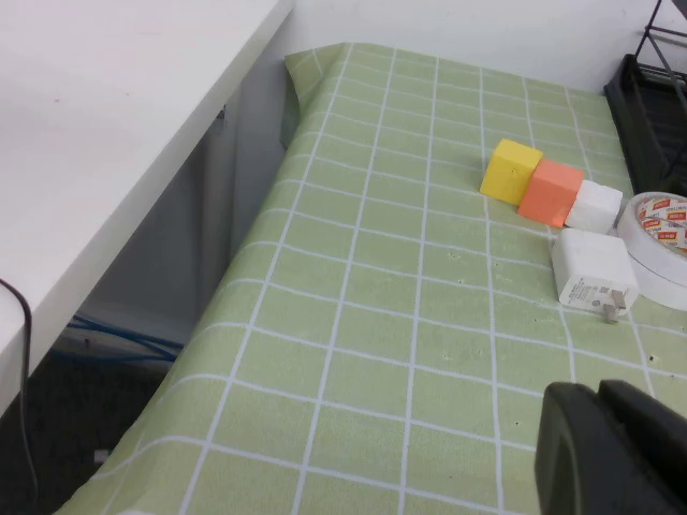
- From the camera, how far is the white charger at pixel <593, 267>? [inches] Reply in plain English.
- The distance between the lens and the white charger at pixel <593, 267> is 16.8 in.
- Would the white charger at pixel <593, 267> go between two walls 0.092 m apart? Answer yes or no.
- yes
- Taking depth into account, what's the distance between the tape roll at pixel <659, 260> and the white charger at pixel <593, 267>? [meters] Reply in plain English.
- The distance of the tape roll at pixel <659, 260> from the white charger at pixel <593, 267> is about 0.054 m.
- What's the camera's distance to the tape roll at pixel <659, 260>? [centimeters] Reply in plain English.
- The z-distance from the camera to the tape roll at pixel <659, 260> is 44.2 cm.
